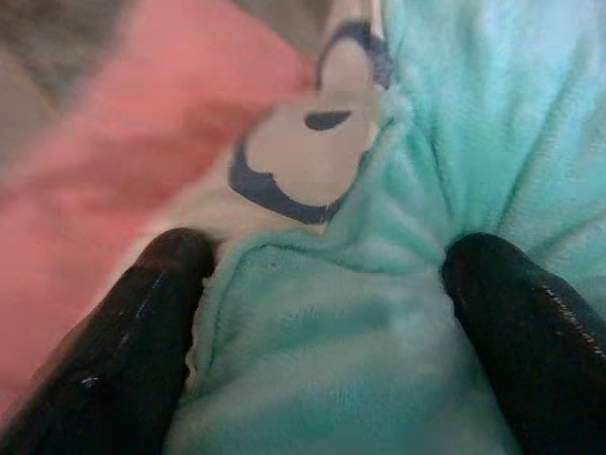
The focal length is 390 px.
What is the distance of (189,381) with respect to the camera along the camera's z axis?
0.078 m

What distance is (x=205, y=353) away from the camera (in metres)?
0.080

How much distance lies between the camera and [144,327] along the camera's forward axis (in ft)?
0.213

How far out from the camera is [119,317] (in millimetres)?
64

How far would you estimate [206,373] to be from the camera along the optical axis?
7.7 centimetres

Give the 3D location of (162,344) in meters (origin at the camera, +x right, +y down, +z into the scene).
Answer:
(-0.026, 0.021, 0.068)

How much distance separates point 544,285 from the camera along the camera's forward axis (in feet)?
0.232

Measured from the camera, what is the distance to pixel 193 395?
2.99 inches

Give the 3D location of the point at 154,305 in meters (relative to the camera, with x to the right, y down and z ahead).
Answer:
(-0.027, 0.014, 0.069)

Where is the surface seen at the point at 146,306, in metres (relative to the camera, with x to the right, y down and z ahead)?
(-0.028, 0.014, 0.068)

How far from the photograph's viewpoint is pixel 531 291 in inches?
2.77

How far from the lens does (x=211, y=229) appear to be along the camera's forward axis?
9.3cm

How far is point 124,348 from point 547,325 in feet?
0.226
